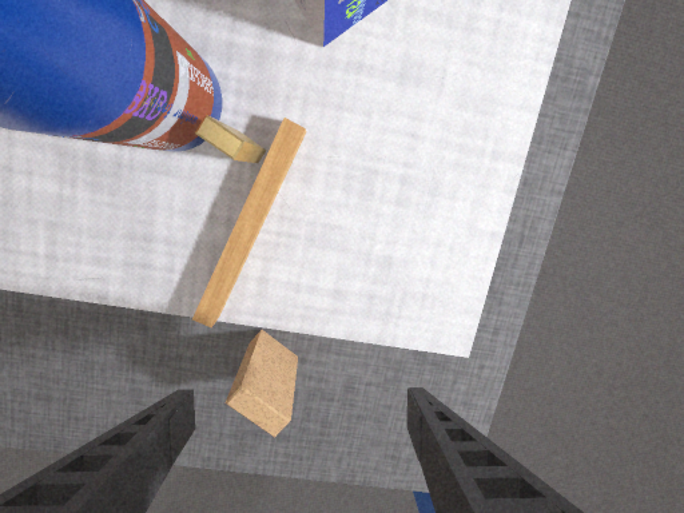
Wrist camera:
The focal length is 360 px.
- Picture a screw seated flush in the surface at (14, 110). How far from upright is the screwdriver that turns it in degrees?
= 67
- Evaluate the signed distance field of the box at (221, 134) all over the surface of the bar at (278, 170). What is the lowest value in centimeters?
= 0.3
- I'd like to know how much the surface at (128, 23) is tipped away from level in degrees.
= 90
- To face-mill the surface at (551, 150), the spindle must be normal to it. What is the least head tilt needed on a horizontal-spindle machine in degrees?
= 90
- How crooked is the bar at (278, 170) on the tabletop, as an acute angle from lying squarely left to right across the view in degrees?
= 63
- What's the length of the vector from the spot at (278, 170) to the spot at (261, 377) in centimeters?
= 9.5
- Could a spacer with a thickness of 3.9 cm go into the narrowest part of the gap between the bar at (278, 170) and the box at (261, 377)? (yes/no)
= No.
